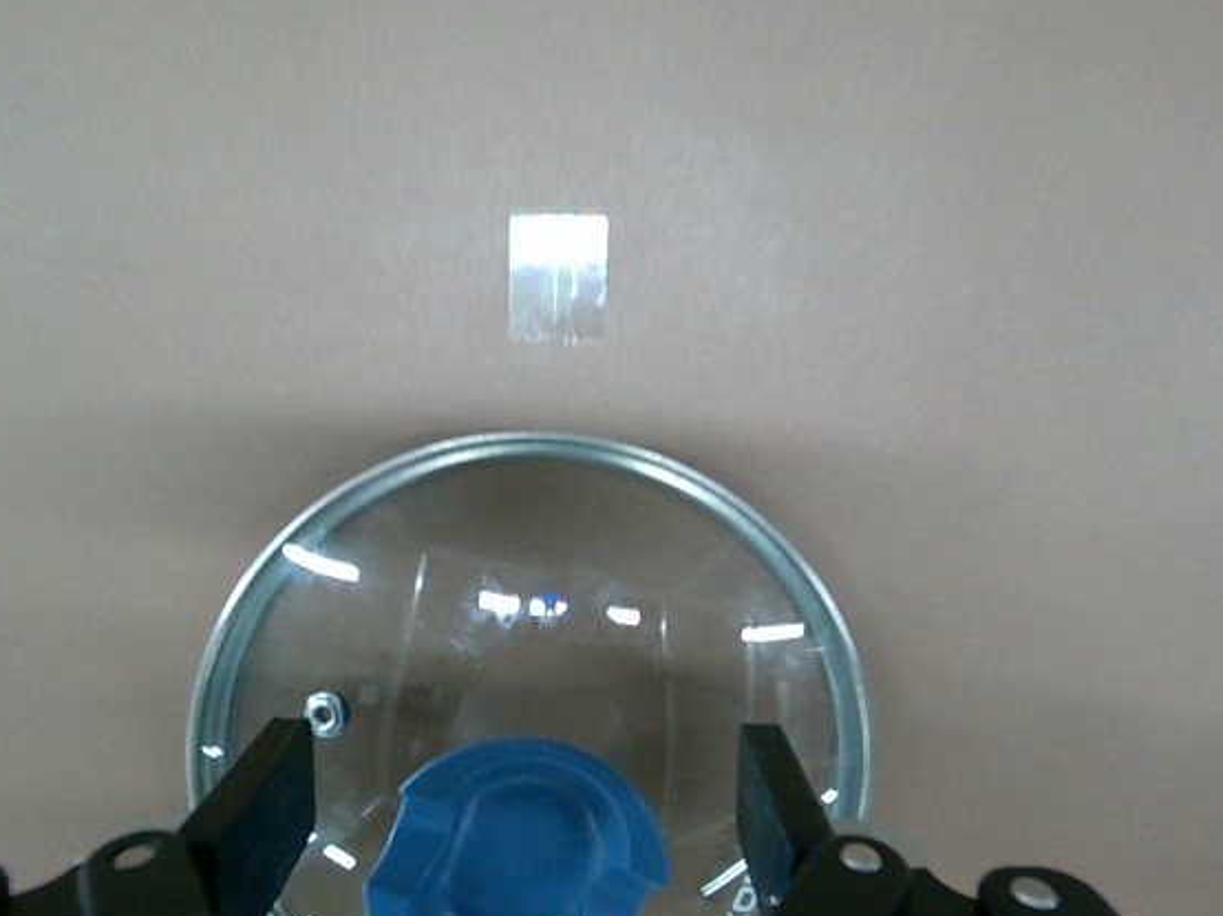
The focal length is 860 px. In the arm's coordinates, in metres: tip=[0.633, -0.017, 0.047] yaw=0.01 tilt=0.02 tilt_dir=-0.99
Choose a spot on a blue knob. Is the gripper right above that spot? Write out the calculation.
Blue knob: pixel (517, 850)
Where the gripper would land: (528, 742)
Offset right in the image ≈ -0.003 m
Offset up in the image ≈ -0.023 m
Image right, in the arm's axes = (cos(yaw), sin(yaw)) = (cos(0.01), sin(0.01)) = (1.000, 0.010)
Image up, in the arm's axes = (-sin(yaw), cos(yaw)) = (-0.010, 1.000)
Move = offset right × image right + offset up × image up = -0.003 × (1.000, 0.010) + (-0.023) × (-0.010, 1.000) = (-0.003, -0.023) m
Goal = tip + move = (0.633, -0.017) + (-0.003, -0.023) = (0.630, -0.040) m
Length of the move = √((-0.003)² + (-0.023)²) = 0.023 m
Lined up (within 0.02 m)? 0.023 ≥ 0.02, so no
